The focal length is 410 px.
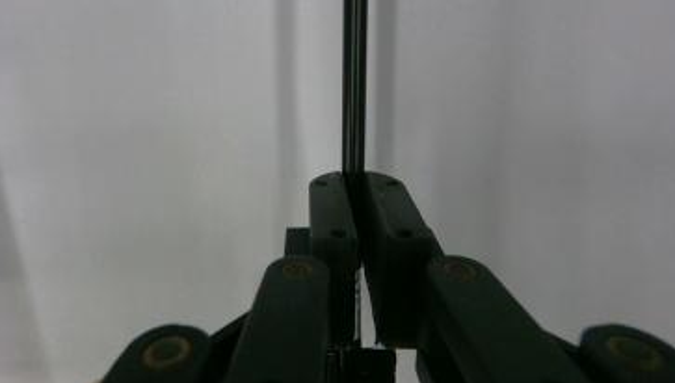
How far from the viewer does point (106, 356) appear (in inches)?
6.35

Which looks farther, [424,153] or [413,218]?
[424,153]

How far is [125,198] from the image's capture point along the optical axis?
14.6 centimetres

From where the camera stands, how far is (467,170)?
14.5 centimetres

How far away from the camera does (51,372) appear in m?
0.163

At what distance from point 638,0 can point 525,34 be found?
3.7cm

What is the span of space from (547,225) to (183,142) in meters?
0.135

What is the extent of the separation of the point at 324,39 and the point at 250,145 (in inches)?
1.75

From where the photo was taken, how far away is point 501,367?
1.99 inches

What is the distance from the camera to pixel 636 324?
6.32 inches

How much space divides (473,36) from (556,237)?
3.10 inches

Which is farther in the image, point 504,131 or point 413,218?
point 504,131

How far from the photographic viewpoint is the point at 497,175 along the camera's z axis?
146 millimetres

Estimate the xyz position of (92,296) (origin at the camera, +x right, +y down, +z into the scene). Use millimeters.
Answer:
(-96, 41, 155)

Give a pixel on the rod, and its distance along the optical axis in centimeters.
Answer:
(354, 67), 9.0 centimeters

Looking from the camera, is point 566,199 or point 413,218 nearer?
point 413,218

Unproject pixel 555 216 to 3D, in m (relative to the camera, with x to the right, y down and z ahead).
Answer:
(0.079, 0.009, 0.150)

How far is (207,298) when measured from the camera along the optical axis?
15.5 cm
